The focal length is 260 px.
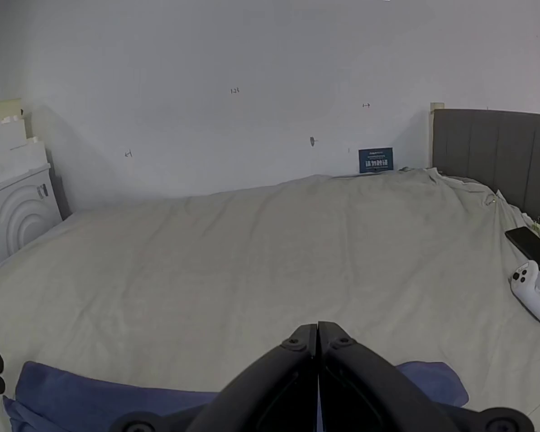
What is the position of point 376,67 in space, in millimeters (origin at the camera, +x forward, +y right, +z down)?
(1006, 472, -707)

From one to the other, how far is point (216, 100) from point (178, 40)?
1.259ft

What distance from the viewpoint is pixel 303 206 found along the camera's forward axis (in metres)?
0.824

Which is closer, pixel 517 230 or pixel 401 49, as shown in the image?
pixel 517 230

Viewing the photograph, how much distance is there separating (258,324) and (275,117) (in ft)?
3.211

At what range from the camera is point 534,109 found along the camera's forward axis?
0.904m

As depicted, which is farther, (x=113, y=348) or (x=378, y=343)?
(x=113, y=348)

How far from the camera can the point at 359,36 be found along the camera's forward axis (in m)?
0.960

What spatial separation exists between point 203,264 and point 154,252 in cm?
19.1

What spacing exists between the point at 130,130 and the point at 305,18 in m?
1.032

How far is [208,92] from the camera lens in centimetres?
112.8

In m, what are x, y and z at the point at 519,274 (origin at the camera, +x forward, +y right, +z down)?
(0.289, 0.421, 0.106)

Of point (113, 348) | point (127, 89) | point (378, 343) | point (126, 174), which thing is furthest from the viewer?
point (126, 174)

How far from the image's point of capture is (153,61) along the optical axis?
108.7cm

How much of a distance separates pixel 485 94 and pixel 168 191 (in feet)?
5.959

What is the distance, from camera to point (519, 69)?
0.839 metres

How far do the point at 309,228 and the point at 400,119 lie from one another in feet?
2.722

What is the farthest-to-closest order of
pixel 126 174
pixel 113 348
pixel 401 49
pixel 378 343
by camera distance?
pixel 126 174 > pixel 401 49 > pixel 113 348 > pixel 378 343

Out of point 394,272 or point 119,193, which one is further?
point 119,193

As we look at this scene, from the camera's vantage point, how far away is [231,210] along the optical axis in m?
0.904

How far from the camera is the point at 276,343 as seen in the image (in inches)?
13.86

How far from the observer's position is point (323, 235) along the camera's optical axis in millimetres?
621

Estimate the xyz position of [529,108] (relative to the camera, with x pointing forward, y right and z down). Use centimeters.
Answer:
(91.2, 154.6, -68.8)
